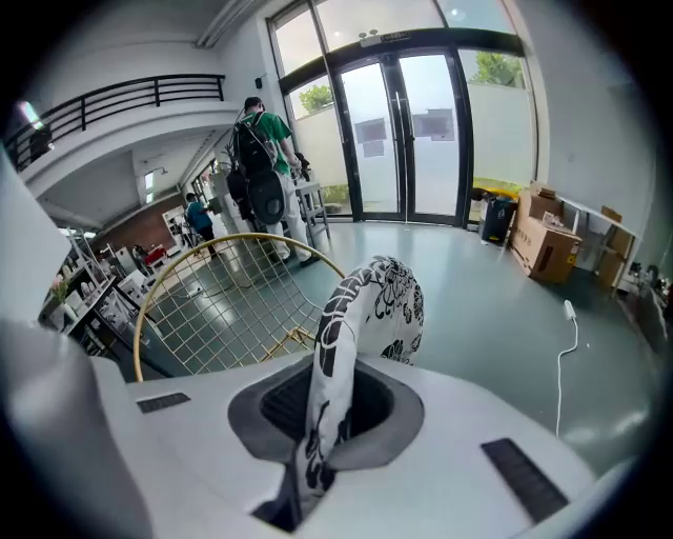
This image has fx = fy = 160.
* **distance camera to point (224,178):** 106.0 inches
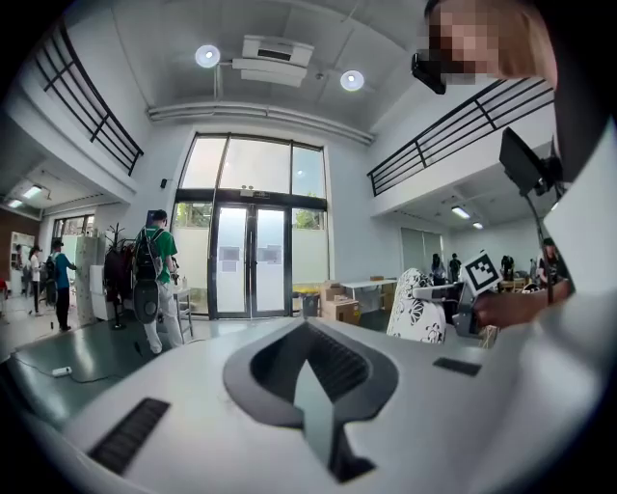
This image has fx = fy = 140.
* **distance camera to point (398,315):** 12.5 inches
